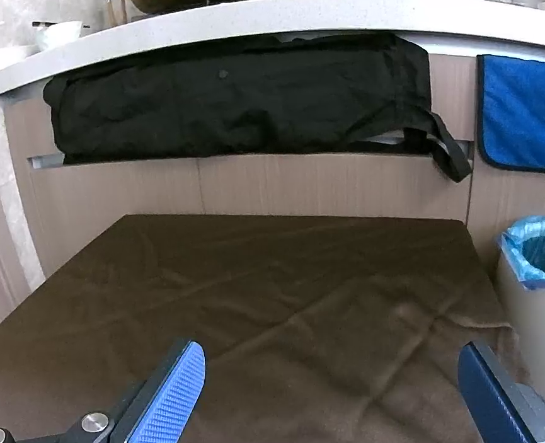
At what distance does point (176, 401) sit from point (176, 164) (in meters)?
0.589

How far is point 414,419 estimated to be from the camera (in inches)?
9.72

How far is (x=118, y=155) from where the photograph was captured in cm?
66.4

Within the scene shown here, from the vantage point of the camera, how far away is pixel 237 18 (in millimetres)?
503

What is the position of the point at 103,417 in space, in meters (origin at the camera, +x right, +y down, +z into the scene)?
(-0.041, 0.044, 0.076)

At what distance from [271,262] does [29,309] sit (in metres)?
0.328

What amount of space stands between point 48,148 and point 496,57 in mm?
829

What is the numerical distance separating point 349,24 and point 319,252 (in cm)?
31.2

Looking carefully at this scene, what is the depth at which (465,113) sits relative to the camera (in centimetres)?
49.7

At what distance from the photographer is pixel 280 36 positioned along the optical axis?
0.527 m

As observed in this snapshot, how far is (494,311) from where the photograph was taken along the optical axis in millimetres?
346

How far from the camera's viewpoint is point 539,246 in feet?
1.636

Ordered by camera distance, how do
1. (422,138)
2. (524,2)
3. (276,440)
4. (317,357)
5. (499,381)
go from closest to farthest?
1. (499,381)
2. (276,440)
3. (317,357)
4. (422,138)
5. (524,2)

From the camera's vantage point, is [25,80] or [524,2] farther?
[524,2]

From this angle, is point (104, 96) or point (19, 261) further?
point (19, 261)

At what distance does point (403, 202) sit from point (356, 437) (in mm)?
408

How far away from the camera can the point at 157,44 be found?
0.545 metres

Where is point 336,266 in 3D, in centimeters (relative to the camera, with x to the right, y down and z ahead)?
(7.7, 5.5, 46.7)

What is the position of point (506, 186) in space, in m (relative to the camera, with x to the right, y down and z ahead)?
(0.358, -0.058, 0.518)

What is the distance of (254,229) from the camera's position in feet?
1.922

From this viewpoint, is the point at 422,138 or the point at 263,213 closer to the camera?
the point at 422,138

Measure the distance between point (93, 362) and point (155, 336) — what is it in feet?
0.232

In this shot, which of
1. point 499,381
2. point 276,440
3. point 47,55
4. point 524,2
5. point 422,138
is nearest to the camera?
point 499,381
